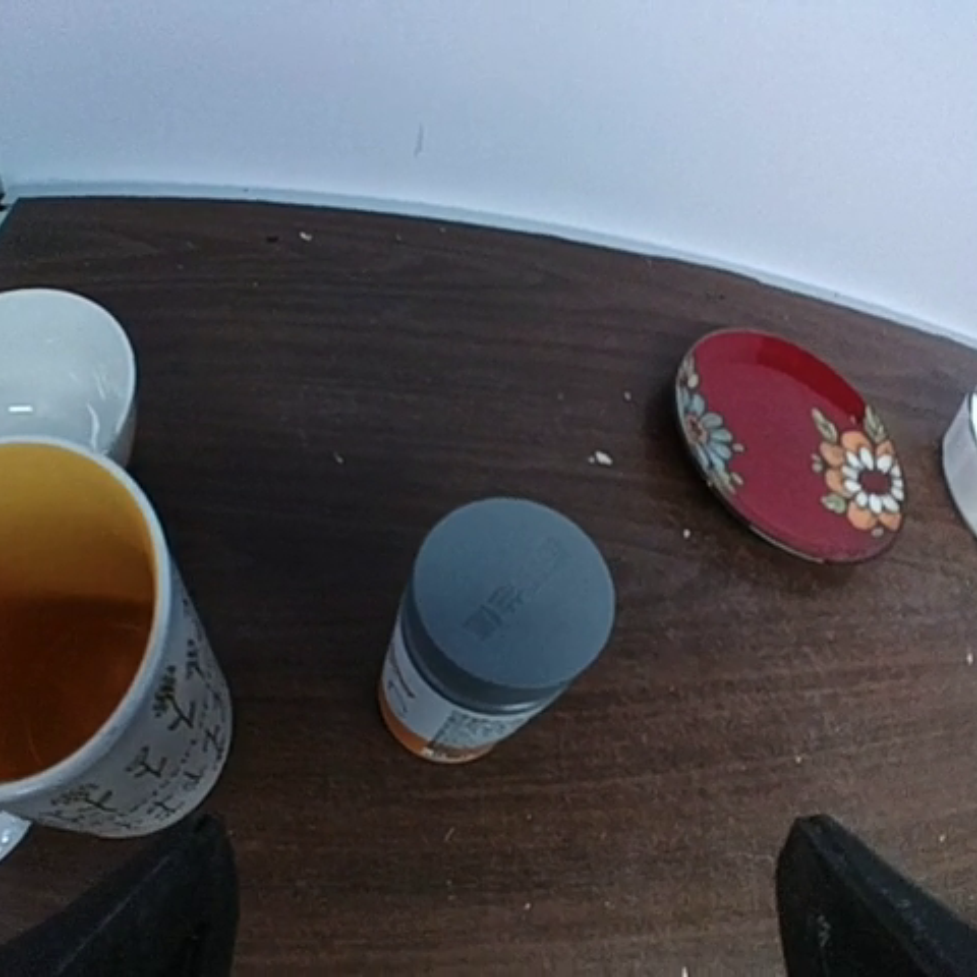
<question>To make space for a caption beside the bottle @ (509, 599), away from the mug @ (29, 672), should the image be padded on the left or right edge?</question>
<answer>right</answer>
<question>After a vertical flip (top swapped with bottom), which half of the image would the mug @ (29, 672) be in, left or right?</question>
<answer>left</answer>
